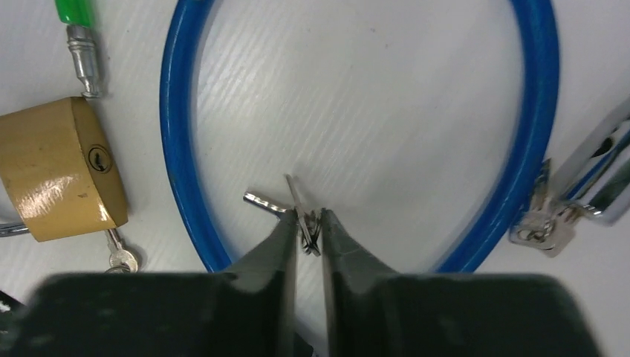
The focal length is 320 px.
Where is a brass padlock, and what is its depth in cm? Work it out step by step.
Pixel: (59, 175)
Edges: (40, 105), (76, 235)
Apparent span = sqrt((76 - 40)^2 + (235 - 105)^2) = 135 px
Actual span: about 6.6 cm
Depth = focal length * actual span / apparent span = 320 * 6.6 / 135 = 15.6 cm
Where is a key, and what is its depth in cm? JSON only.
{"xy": [123, 258], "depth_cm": 17.9}
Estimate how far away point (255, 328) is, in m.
0.05
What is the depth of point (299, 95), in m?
0.15
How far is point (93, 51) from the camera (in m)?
0.15
